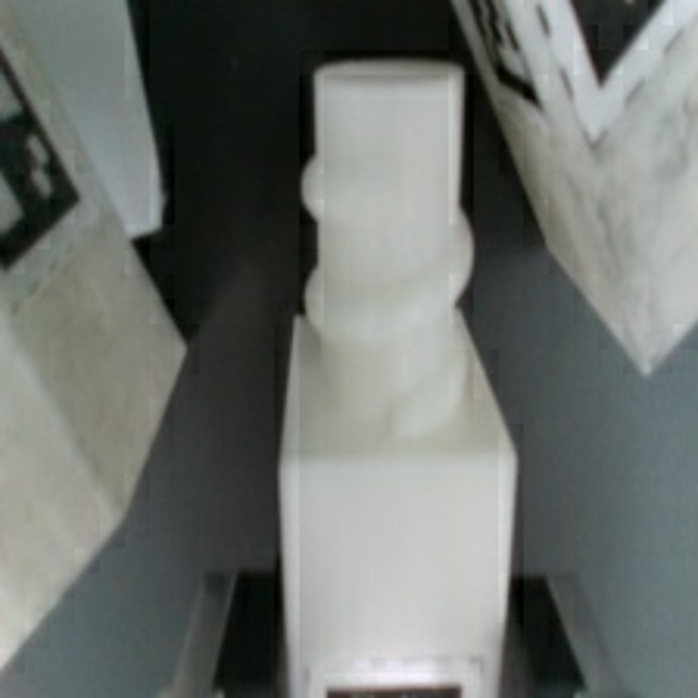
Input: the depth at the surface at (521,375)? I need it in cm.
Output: 9.6 cm
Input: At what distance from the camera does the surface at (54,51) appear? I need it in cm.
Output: 7.8 cm
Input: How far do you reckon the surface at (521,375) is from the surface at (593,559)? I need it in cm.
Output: 3.1 cm
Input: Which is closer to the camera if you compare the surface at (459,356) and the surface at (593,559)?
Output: The surface at (459,356)
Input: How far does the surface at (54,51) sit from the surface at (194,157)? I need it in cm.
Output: 2.3 cm
